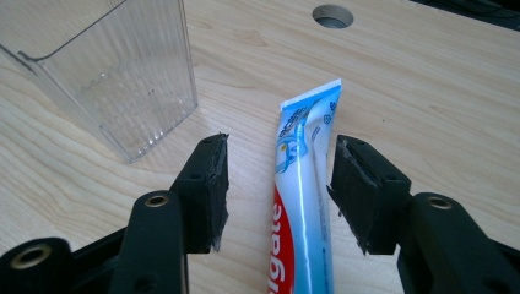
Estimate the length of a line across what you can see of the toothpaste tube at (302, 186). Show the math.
Physical size ≈ 3.3 cm
Opposite edges: (275, 185), (325, 187)
Size in the image = √((325 - 275)² + (187 - 185)²) = 50 px
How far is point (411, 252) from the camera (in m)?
0.066
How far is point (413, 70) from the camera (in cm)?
27.3
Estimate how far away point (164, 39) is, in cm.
16.1
